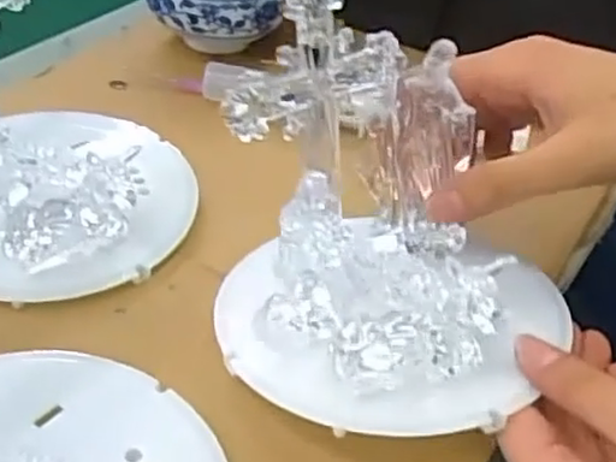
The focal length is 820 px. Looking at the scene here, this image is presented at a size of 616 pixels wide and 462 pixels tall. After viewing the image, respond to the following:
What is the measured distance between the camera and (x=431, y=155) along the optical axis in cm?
33.1

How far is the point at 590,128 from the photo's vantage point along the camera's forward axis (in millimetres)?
301

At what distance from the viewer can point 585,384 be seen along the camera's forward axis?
263mm

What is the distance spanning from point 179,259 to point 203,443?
9.7 cm

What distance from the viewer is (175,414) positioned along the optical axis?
0.918 ft

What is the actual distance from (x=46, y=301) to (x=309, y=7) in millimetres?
151

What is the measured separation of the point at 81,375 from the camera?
0.29 meters

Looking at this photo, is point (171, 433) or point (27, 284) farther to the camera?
point (27, 284)

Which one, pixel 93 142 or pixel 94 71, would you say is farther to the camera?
pixel 94 71

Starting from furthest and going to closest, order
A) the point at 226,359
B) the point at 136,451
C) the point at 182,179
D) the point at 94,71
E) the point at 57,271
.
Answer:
1. the point at 94,71
2. the point at 182,179
3. the point at 57,271
4. the point at 226,359
5. the point at 136,451

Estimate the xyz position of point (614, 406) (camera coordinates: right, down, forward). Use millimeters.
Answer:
(92, 53, 253)

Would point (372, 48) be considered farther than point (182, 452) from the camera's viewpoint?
Yes

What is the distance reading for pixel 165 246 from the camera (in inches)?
13.64

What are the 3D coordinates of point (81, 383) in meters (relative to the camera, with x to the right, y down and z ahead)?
(-0.080, 0.053, 0.285)

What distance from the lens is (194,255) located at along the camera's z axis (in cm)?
35.2

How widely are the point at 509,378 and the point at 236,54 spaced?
0.967ft

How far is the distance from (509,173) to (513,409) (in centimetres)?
8.9

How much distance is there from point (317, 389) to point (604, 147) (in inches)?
5.38

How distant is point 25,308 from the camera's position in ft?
1.03

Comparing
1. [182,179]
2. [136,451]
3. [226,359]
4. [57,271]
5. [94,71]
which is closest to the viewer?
[136,451]

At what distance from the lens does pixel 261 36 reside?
48.5 centimetres

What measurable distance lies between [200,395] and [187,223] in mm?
97

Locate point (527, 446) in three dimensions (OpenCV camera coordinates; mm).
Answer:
(68, 67, 259)
